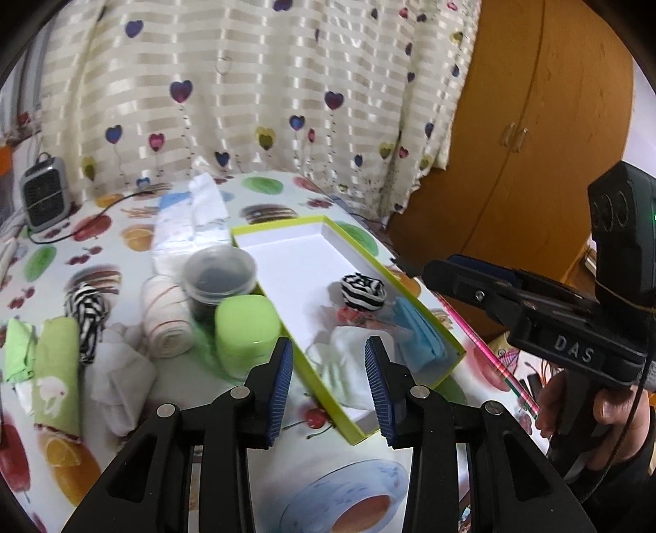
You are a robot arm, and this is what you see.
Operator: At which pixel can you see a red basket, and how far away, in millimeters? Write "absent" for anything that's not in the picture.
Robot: absent
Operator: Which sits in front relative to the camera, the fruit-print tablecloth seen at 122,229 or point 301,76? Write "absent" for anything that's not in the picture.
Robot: The fruit-print tablecloth seen at 122,229.
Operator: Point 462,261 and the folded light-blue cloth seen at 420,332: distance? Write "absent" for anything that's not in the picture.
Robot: About 95 millimeters.
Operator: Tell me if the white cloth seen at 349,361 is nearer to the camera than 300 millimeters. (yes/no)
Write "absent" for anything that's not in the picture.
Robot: Yes.
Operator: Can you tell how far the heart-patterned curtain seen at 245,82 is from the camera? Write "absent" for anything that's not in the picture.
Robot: About 475 millimeters.
